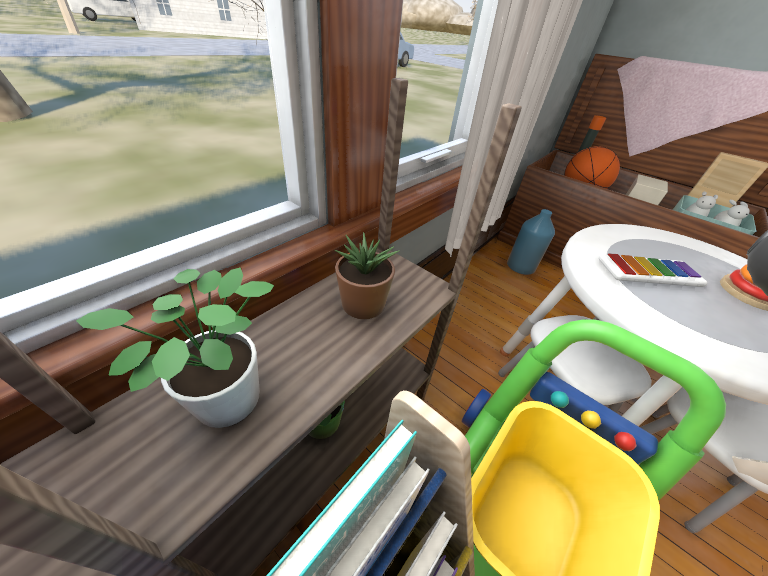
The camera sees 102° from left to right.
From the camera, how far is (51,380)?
34.0 centimetres

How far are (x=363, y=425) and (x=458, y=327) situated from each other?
1.984ft

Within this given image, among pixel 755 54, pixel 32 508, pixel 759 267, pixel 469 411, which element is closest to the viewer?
pixel 32 508

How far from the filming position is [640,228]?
36.93 inches

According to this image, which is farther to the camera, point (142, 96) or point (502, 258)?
point (142, 96)

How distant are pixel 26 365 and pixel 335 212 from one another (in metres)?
0.494

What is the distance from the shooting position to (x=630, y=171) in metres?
1.508

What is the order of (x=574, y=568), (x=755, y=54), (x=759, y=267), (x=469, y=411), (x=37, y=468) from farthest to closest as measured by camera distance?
(x=755, y=54)
(x=469, y=411)
(x=574, y=568)
(x=37, y=468)
(x=759, y=267)

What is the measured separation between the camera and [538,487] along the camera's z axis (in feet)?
1.743

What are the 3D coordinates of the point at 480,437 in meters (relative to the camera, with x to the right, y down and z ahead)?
(0.180, 0.279, 0.578)

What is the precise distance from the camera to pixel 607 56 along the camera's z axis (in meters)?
1.406

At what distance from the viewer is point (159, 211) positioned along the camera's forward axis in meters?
3.491

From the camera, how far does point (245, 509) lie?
1.916ft

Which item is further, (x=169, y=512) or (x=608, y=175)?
(x=608, y=175)

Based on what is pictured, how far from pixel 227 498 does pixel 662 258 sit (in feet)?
3.504

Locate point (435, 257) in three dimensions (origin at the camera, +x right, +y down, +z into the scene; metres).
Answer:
(0.206, -0.122, 1.238)

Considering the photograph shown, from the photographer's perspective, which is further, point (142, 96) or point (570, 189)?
point (142, 96)

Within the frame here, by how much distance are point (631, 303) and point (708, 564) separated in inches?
25.16

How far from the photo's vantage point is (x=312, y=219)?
0.654m

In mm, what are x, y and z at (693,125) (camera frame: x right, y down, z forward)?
(1319, -693, 1322)

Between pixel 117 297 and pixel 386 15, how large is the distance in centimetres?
61.4

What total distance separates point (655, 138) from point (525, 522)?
5.660ft

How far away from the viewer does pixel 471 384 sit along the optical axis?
1.012 meters
